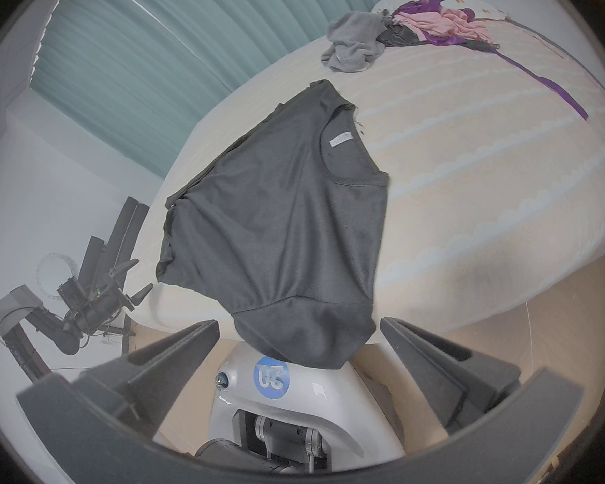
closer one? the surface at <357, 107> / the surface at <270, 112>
surface at <357, 107>
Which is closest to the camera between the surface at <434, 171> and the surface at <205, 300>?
surface at <434, 171>
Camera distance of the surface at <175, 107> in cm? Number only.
119.5
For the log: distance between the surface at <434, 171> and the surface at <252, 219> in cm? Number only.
23.9
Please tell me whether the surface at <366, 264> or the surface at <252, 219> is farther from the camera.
surface at <252, 219>
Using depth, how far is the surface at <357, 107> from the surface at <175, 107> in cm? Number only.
196.4
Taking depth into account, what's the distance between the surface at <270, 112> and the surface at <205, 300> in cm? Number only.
47.3
